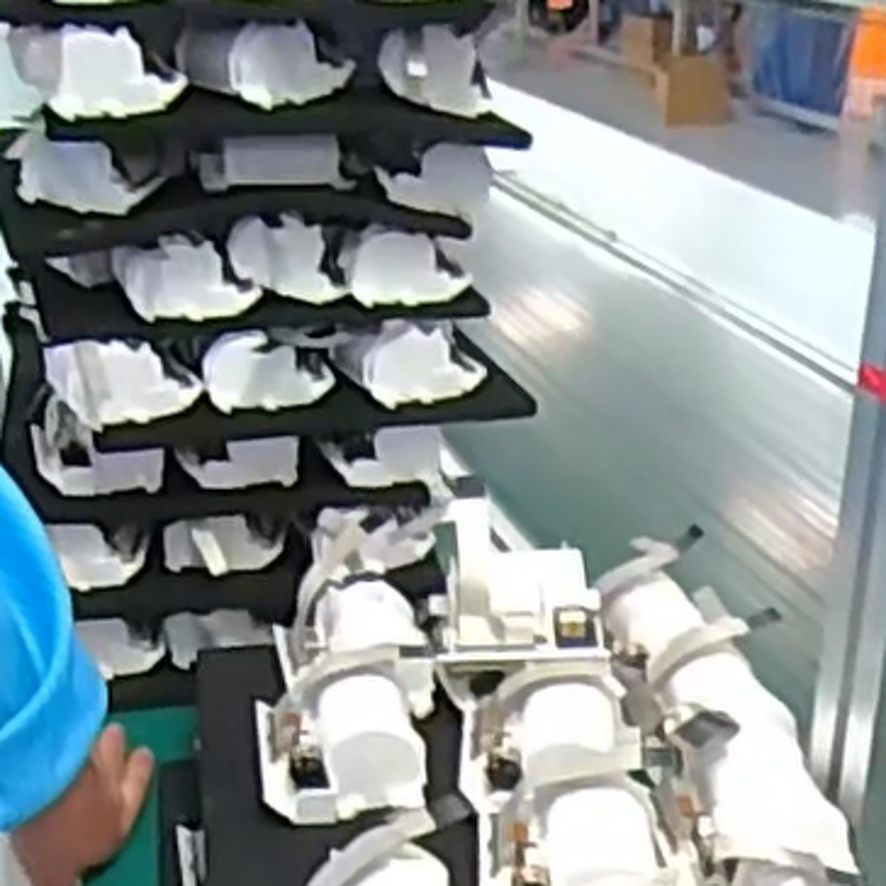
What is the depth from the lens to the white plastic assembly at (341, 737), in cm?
67.1
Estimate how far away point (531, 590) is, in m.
0.70
